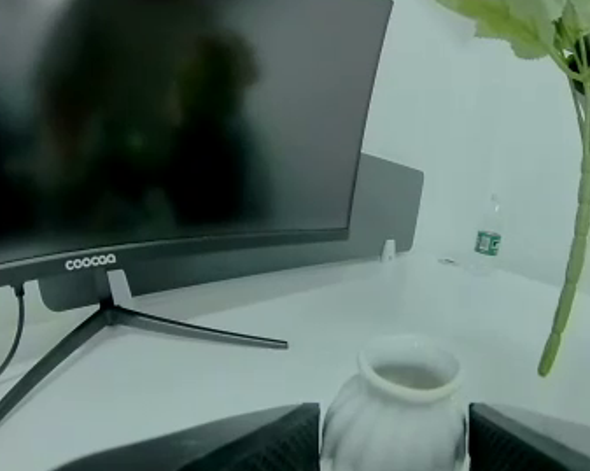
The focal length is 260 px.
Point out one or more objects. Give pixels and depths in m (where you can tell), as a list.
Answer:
- stem (578, 246)
- small white ribbed vase (391, 433): 0.058 m

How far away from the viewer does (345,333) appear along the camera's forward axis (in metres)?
0.311

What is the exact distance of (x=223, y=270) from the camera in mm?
441

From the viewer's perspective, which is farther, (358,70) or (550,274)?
(550,274)

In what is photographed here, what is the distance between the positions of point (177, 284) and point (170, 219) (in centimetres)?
17.5

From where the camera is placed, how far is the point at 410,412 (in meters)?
0.059

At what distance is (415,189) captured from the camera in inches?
26.43

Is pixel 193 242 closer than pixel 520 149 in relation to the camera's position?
Yes

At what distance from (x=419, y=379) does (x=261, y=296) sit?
13.76 inches

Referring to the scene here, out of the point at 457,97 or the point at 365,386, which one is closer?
the point at 365,386

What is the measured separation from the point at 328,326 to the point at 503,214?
0.787m

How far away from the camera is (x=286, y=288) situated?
1.459ft

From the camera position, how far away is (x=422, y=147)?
72.6 cm

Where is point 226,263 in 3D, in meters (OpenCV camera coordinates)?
(-0.109, 0.043, 0.442)

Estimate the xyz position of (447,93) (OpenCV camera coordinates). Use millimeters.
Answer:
(452, -491, 735)

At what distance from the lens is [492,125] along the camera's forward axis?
0.742 meters

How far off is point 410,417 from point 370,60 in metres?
0.398

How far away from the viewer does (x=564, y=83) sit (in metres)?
0.523
